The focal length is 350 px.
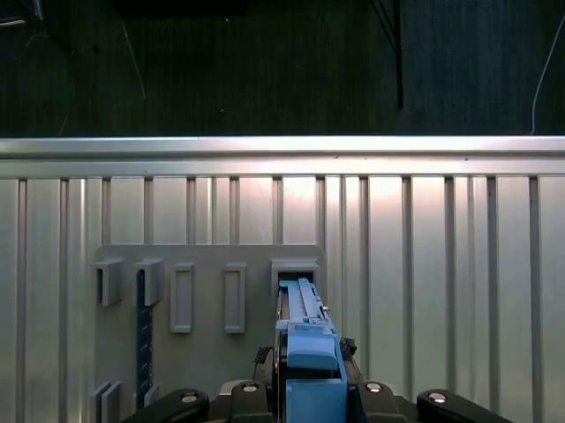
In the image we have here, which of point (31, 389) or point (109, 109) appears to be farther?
point (109, 109)

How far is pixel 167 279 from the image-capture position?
308 mm

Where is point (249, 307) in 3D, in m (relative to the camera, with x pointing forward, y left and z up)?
(0.308, 0.029, -0.082)

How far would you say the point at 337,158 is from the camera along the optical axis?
32.2cm

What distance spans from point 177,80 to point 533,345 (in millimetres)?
1152

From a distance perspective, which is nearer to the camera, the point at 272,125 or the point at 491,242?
the point at 491,242

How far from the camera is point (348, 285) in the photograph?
31.9cm

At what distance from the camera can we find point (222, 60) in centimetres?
114.2

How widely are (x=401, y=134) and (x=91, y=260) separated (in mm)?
1041

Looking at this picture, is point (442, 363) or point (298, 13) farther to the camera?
point (298, 13)

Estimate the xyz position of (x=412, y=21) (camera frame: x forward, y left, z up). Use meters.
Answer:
(1.149, -0.432, 0.646)

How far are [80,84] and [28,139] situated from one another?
3.278 ft

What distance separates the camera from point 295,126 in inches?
44.67

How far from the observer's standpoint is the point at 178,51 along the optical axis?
45.01 inches

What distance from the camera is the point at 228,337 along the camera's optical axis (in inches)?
12.11

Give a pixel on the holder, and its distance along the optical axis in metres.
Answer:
(213, 300), 0.308 metres

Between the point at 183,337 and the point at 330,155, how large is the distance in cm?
21.1

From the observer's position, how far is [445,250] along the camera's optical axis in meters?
0.32
